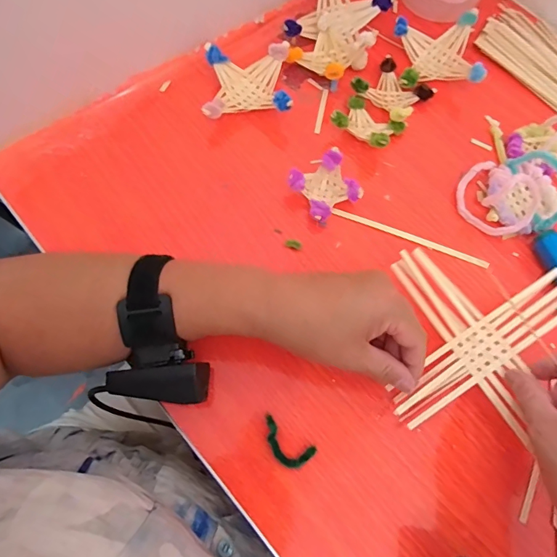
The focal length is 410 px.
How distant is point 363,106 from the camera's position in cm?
42.9

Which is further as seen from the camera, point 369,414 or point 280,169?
point 280,169

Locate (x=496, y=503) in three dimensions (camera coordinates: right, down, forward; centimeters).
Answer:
(16.4, 16.8, 31.0)

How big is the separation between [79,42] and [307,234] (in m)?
0.268

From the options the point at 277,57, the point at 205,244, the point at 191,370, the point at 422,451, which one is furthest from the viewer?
the point at 277,57

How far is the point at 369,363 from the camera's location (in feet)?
0.942

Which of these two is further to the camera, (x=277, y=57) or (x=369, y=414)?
(x=277, y=57)

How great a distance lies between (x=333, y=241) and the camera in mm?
379

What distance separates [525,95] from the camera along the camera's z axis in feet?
1.478

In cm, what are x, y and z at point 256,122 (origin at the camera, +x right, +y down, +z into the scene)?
(-2.4, -16.3, 43.4)

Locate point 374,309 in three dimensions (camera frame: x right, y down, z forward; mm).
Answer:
(62, 20, 267)

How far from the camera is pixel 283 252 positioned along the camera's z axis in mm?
374

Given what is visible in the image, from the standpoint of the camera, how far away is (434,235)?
1.284 feet

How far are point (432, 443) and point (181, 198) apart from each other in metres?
0.305

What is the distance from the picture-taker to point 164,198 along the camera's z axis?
0.392 metres

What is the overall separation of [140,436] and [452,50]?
54.1 centimetres

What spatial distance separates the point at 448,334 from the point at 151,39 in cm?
39.7

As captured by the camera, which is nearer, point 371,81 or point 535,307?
point 535,307

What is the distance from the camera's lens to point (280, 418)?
32.7 centimetres

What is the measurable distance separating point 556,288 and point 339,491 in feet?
0.772

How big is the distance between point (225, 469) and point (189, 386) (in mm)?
76

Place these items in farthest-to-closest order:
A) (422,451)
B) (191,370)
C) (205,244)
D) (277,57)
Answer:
1. (277,57)
2. (205,244)
3. (422,451)
4. (191,370)

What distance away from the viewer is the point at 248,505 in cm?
30.4
